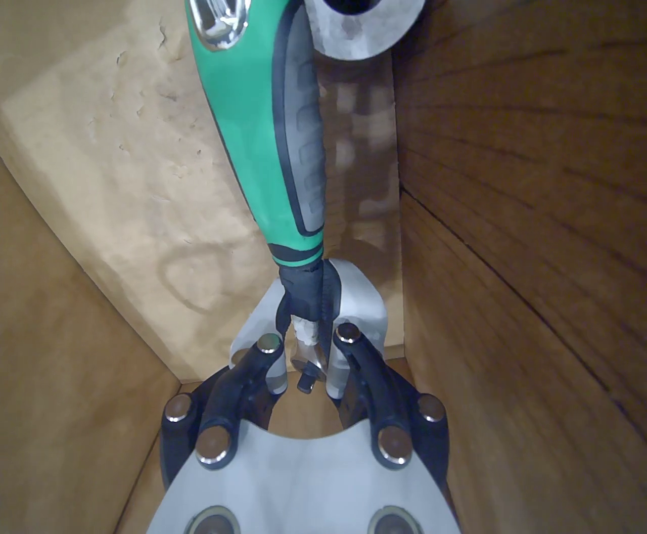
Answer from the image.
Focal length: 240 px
point (224, 302) distance to camera	0.187 m.
estimated 3D distance, point (393, 263) to point (135, 477)	0.243 m.
depth order point (393, 263) vs point (347, 98) - farther	Point (393, 263).
point (55, 154) to point (145, 342) straight line	0.151 m.
